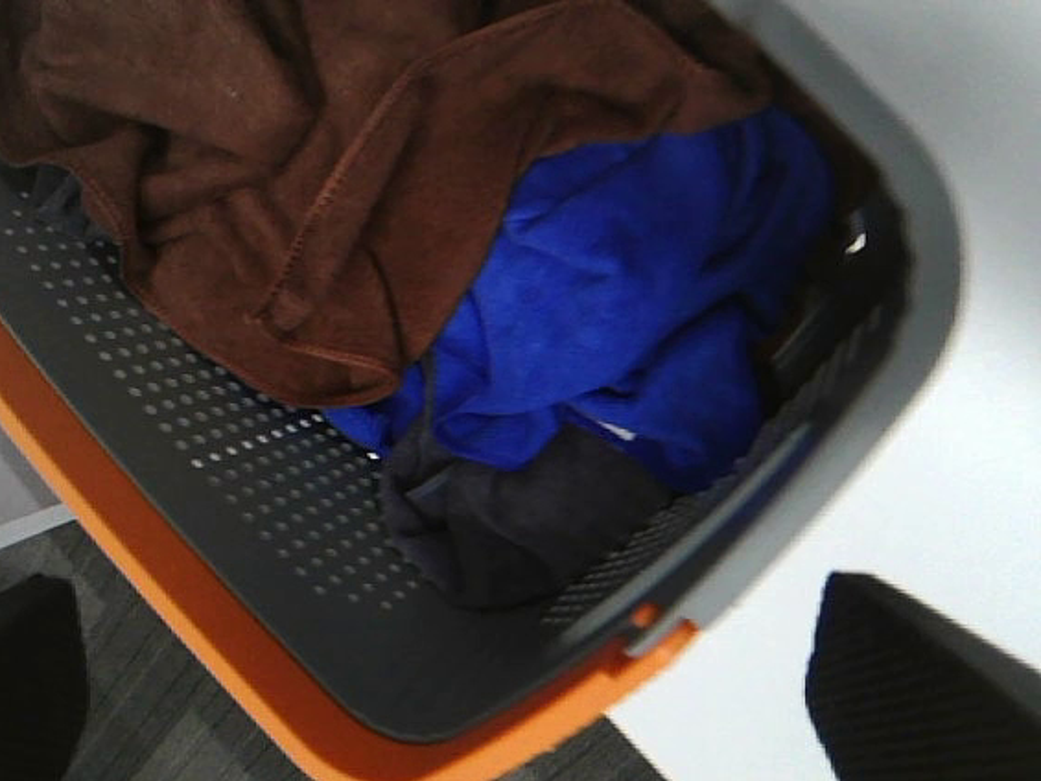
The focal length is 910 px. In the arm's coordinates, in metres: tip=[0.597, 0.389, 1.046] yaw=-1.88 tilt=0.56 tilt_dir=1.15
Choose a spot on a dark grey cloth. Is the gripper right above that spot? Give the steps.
Dark grey cloth: at (526, 524)
Where the gripper would land: (831, 299)
Gap right in the picture ~ -0.094 m
Gap up in the picture ~ -0.095 m
Picture right, in the arm's axes = (cos(yaw), sin(yaw)) = (cos(-1.88), sin(-1.88)) = (-0.304, -0.953)
Picture up, in the arm's axes = (-sin(yaw), cos(yaw)) = (0.953, -0.304)
Move = gap right * picture right + gap up * picture up = -0.094 * (-0.304, -0.953) + (-0.095) * (0.953, -0.304) = (-0.062, 0.118) m
Goal = tip + move = (0.597, 0.389) + (-0.062, 0.118) = (0.535, 0.507) m
Length of the move = sqrt((-0.062)**2 + 0.118**2) = 0.133 m
Lined up (within 0.02 m)? 0.133 >= 0.02, so no
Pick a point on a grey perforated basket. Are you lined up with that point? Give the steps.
Grey perforated basket: at (194, 461)
Where the gripper would land: (831, 299)
Gap right in the picture ~ -0.220 m
Gap up in the picture ~ -0.074 m
Picture right, in the arm's axes = (cos(yaw), sin(yaw)) = (cos(-1.88), sin(-1.88)) = (-0.304, -0.953)
Picture up, in the arm's axes = (-sin(yaw), cos(yaw)) = (0.953, -0.304)
Move = gap right * picture right + gap up * picture up = -0.220 * (-0.304, -0.953) + (-0.074) * (0.953, -0.304) = (-0.004, 0.232) m
Goal = tip + move = (0.597, 0.389) + (-0.004, 0.232) = (0.593, 0.621) m
Length of the move = sqrt((-0.004)**2 + 0.232**2) = 0.232 m
Lined up (within 0.02 m)? 0.232 >= 0.02, so no
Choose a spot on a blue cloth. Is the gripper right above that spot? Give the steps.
Blue cloth: at (636, 314)
Where the gripper would land: (831, 299)
Gap right in the picture ~ -0.054 m
Gap up in the picture ~ -0.001 m
Picture right, in the arm's axes = (cos(yaw), sin(yaw)) = (cos(-1.88), sin(-1.88)) = (-0.304, -0.953)
Picture up, in the arm's axes = (-sin(yaw), cos(yaw)) = (0.953, -0.304)
Move = gap right * picture right + gap up * picture up = -0.054 * (-0.304, -0.953) + (-0.001) * (0.953, -0.304) = (0.015, 0.052) m
Goal = tip + move = (0.597, 0.389) + (0.015, 0.052) = (0.612, 0.441) m
Length of the move = sqrt(0.015**2 + 0.052**2) = 0.054 m
Lined up (within 0.02 m)? 0.054 >= 0.02, so no
